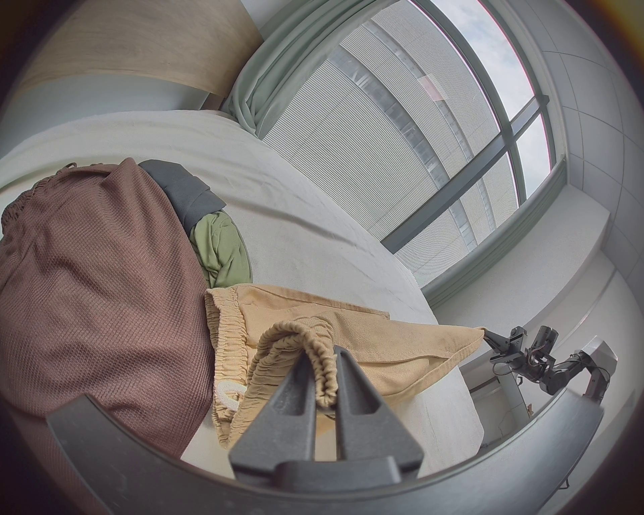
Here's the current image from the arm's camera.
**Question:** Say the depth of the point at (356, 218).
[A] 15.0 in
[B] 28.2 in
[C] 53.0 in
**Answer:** C

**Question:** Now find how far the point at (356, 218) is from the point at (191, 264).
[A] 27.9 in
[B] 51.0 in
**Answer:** B

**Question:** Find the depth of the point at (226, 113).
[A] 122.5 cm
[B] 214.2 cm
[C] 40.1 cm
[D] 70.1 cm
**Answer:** D

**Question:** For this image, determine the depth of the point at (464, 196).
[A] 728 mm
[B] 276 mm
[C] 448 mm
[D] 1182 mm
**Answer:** D

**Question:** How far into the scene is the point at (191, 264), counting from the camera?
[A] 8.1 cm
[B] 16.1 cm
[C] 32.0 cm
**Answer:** B

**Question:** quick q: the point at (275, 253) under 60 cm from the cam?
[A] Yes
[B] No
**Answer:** A

